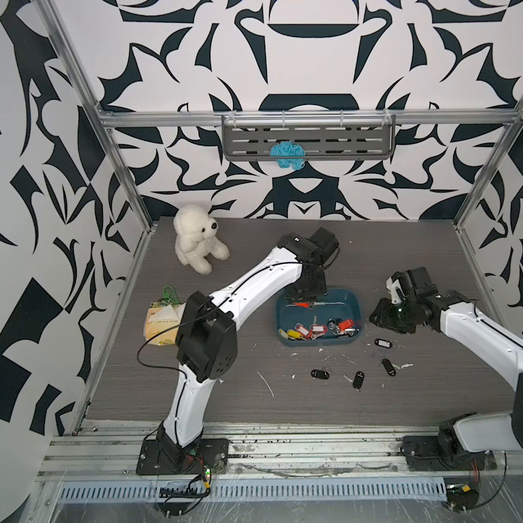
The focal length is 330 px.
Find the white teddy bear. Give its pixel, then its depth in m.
(196, 241), 0.979 m
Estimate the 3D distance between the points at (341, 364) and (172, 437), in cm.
45.1
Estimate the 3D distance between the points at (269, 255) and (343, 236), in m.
0.703
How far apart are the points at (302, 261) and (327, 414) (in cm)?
43.6
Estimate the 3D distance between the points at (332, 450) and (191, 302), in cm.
51.5
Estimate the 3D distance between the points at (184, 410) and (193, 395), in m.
0.050
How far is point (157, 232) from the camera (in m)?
1.200
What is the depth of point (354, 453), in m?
0.766
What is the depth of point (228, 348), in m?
0.521
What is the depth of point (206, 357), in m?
0.518
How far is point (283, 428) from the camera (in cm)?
81.9
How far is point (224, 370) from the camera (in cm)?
55.6
